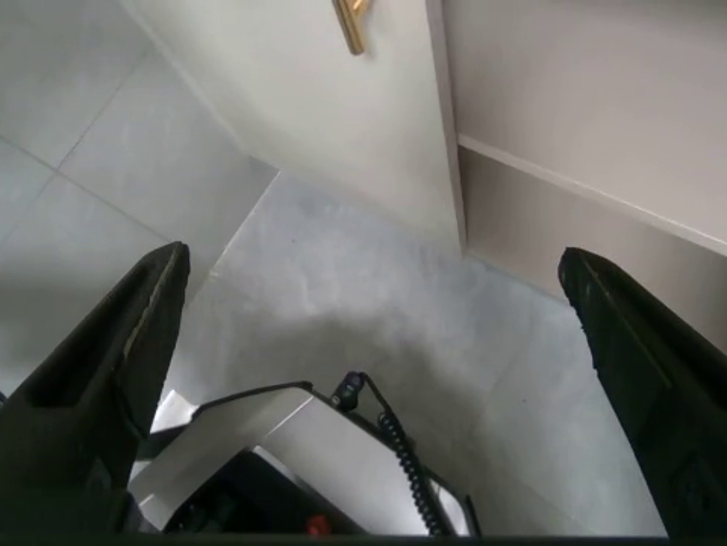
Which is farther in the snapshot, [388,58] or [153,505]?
[153,505]

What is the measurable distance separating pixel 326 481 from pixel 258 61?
1.940 ft

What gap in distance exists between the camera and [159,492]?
815 mm

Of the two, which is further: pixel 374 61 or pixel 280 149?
pixel 280 149

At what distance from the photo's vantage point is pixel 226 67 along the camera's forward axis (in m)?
0.530

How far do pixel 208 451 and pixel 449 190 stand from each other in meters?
0.604

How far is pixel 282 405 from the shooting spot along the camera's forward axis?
0.782m

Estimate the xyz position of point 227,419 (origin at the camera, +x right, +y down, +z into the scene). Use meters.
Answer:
(-0.221, 0.241, 0.805)

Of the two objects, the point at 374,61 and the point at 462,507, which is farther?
the point at 462,507

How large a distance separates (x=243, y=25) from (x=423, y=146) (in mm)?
184

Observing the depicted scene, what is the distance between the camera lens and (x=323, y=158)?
0.594 meters

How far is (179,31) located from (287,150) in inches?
7.68

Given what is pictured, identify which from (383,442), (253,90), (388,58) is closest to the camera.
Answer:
(388,58)

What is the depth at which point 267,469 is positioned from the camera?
77.7cm

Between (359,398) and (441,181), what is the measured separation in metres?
0.464

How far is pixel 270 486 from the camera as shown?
30.41 inches

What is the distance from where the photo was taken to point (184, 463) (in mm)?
813

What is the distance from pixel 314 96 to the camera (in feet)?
1.484

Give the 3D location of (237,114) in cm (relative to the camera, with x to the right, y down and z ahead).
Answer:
(-17.0, -21.5, 66.5)

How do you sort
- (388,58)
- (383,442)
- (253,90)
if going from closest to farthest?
(388,58)
(253,90)
(383,442)

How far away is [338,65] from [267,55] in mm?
100

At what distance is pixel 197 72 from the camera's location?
609 millimetres

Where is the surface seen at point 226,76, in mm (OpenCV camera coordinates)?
(-154, -222, 554)
